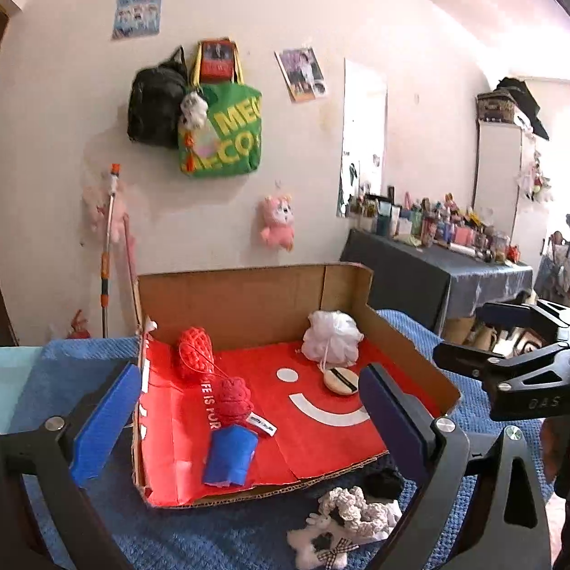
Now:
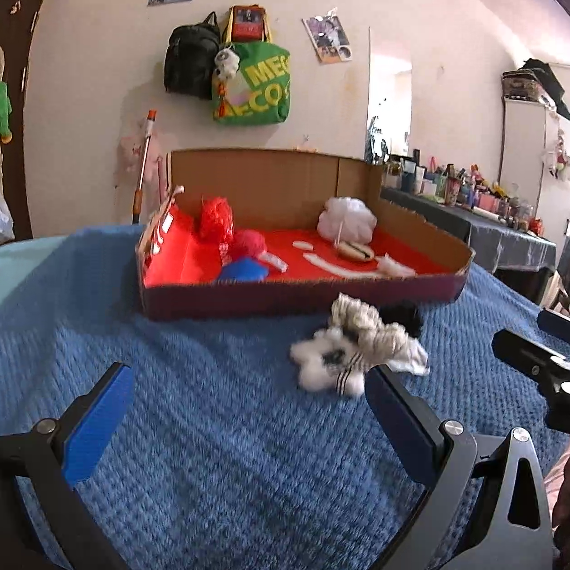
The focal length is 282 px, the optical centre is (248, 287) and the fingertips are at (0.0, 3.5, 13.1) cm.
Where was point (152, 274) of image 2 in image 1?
[148, 482]
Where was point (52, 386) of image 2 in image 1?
out of view
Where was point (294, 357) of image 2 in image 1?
[290, 545]
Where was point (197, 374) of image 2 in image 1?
out of view
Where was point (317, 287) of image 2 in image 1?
[309, 486]
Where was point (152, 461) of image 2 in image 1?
out of view
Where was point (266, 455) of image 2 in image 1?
out of view
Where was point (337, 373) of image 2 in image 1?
[326, 558]
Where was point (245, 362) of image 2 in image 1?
[250, 553]
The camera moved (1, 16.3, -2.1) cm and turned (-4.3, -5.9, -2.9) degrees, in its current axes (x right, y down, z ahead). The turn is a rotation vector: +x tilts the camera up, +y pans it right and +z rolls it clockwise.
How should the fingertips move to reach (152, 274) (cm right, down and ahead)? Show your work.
In image 1: (148, 482)
Lens distortion: too large to triangulate
Depth by eye ≈ 23.3 cm
Right of the camera ≈ -8.3 cm
Down from the camera ≈ -1.1 cm
Offset = (right, down, depth) - fingertips = (-8.3, -1.1, 23.3) - (0.0, 3.5, 13.1) = (-8.3, -4.6, 10.2) cm
Would the fingertips close on that exact spot? no
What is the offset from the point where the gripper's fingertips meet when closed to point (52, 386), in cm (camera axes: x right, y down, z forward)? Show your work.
In image 1: out of view, so can't triangulate
Depth by eye ≈ 14.4 cm
Right of the camera ≈ -13.0 cm
Down from the camera ≈ 6.6 cm
Offset = (right, down, depth) - fingertips = (-13.0, 6.6, 14.4) - (0.0, 3.5, 13.1) = (-13.0, 3.1, 1.3) cm
Would the fingertips close on that exact spot? no
